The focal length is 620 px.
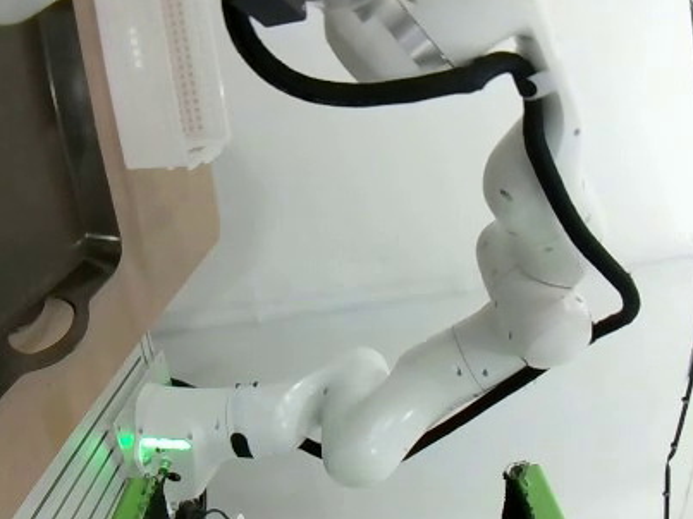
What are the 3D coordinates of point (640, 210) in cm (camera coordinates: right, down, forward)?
(76.6, -13.5, 150.3)

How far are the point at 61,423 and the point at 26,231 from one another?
0.15m

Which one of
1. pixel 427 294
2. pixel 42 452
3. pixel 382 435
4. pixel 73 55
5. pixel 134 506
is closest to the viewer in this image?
pixel 134 506

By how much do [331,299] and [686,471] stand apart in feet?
4.37

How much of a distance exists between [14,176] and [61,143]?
83 millimetres

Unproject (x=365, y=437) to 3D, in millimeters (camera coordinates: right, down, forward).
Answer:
(27, 240, 819)

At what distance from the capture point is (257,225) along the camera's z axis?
1777 mm

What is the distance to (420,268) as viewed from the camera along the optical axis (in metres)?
1.78

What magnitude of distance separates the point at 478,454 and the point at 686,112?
114.9cm

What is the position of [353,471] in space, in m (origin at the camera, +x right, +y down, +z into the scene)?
(0.011, 0.292, 0.826)

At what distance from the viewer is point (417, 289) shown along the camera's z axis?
180.8 cm

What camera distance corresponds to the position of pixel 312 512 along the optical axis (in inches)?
75.92

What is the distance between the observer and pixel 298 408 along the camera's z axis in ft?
3.04

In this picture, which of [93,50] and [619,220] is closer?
[93,50]

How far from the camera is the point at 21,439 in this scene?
1.264 ft

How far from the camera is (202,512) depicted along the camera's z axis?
3.720 ft

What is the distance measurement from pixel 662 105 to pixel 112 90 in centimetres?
131.8

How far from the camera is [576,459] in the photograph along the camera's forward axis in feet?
5.94

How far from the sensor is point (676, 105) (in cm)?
139.2

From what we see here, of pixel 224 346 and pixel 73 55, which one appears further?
pixel 224 346

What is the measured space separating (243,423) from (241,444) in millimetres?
39

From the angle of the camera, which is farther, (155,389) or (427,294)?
(427,294)

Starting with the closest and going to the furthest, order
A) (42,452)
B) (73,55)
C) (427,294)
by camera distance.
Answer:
(42,452)
(73,55)
(427,294)
